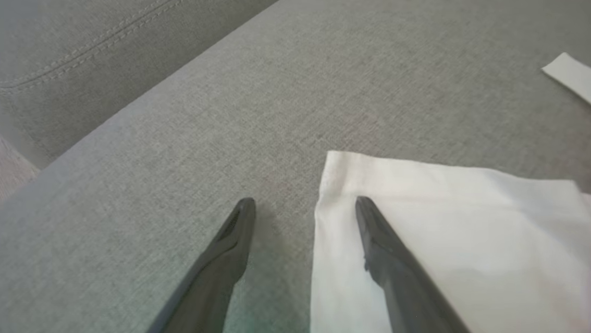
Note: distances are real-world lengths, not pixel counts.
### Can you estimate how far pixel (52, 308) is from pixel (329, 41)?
The estimated distance from pixel (52, 308) to pixel (329, 41) is 7.6 in.

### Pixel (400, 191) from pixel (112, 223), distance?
The straight-line distance between pixel (400, 191) and pixel (112, 223) is 5.2 in.

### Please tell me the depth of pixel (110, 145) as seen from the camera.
Along the camera's viewing axis, pixel (110, 145) is 5.6 in out.

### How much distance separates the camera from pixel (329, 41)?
Judging by eye, pixel (329, 41) is 6.3 in from the camera.

